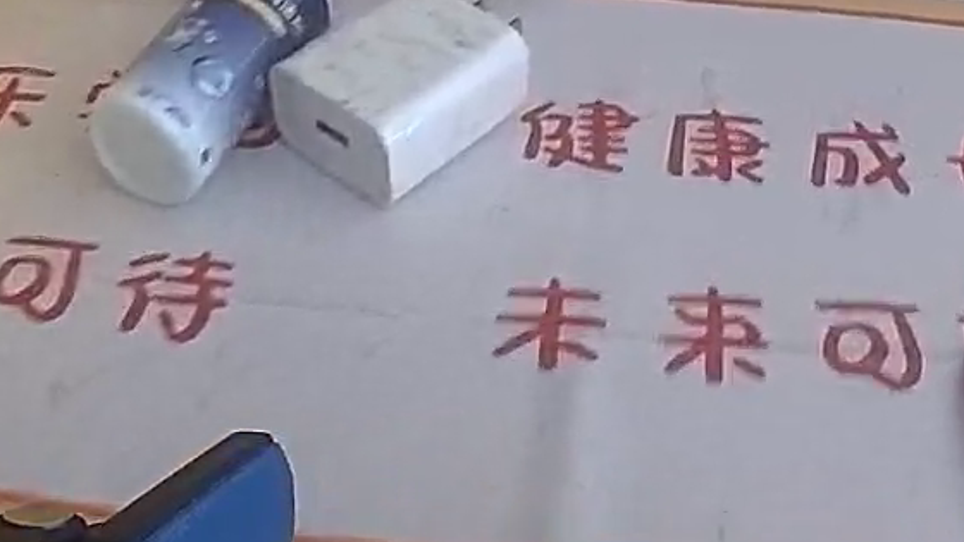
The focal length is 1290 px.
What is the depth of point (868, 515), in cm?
25.8
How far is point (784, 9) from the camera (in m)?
0.385
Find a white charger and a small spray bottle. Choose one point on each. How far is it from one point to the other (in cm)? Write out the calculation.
White charger: at (398, 90), depth ≈ 30.4 cm
Small spray bottle: at (167, 121), depth ≈ 28.7 cm
Offset in the image plane ≈ 5.3 cm
Depth offset = 30.4 - 28.7 = 1.7 cm
Total distance = sqrt(offset in the image plane^2 + depth offset^2) = sqrt(5.3^2 + 1.7^2) = 5.6 cm
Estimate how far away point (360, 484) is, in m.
0.254
